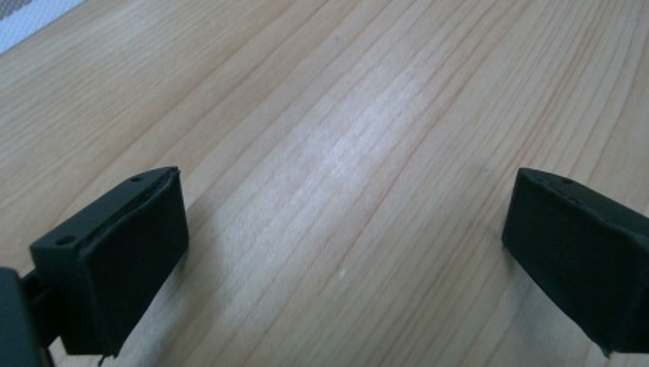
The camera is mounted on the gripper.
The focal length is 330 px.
From this vantage point, how far off is the surface at (14, 205) (cm)?
10.1
Is the surface at (39, 233) or the surface at (616, 35) the nearer one?
surface at (39, 233)
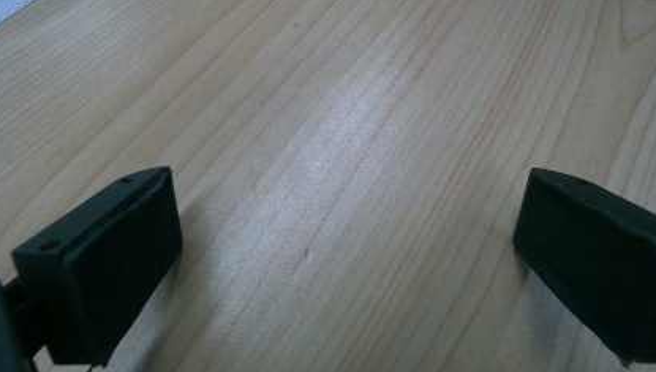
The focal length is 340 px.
From this vantage point, how far off is the surface at (593, 247) (cm)?
6.6
Is the surface at (481, 201) or the surface at (29, 328) the nearer one?
surface at (29, 328)
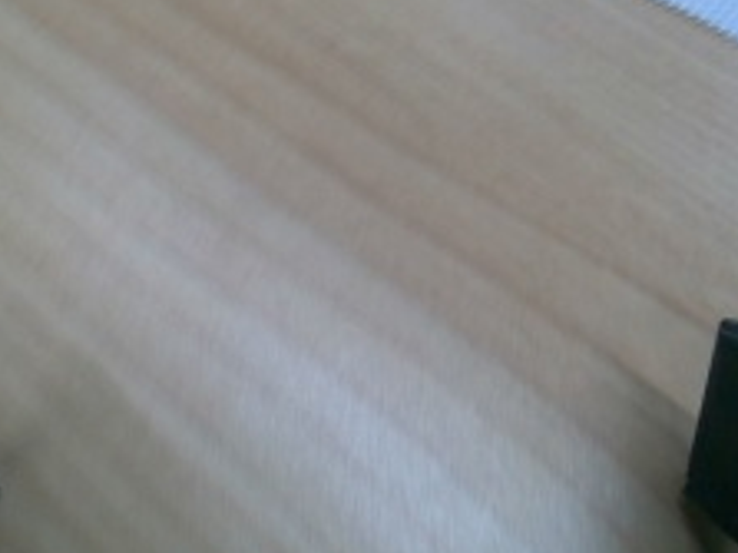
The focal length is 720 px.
From this vantage point, how far off is the surface at (137, 511) (cm)?
9.2
